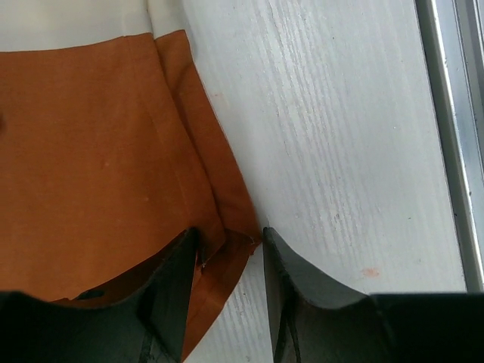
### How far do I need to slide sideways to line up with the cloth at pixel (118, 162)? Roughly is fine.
Left by 2 inches.

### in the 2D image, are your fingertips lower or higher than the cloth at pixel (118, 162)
Lower.

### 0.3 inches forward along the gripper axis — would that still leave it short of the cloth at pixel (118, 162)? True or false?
True.

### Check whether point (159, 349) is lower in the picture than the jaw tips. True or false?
True.

